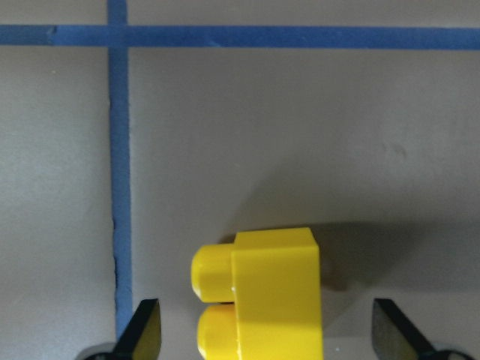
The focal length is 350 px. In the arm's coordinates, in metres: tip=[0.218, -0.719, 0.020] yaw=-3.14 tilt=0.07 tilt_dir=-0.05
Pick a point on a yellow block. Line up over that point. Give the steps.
Yellow block: at (259, 296)
Going straight down, the gripper lands at: (268, 306)
Offset right in the picture ≈ -0.004 m
Offset up in the picture ≈ 0.009 m
Picture right, in the arm's axes = (cos(yaw), sin(yaw)) = (cos(-3.14), sin(-3.14)) = (-1.000, -0.002)
Picture up, in the arm's axes = (-sin(yaw), cos(yaw)) = (0.002, -1.000)
Move = offset right · picture right + offset up · picture up = -0.004 · (-1.000, -0.002) + 0.009 · (0.002, -1.000) = (0.004, -0.009) m
Target = tip + move = (0.218, -0.719) + (0.004, -0.009) = (0.222, -0.728) m
Length of the move = √(0.004² + (-0.009)²) = 0.010 m
Lined up to begin with (within 0.02 m)? 0.010 < 0.02, so yes
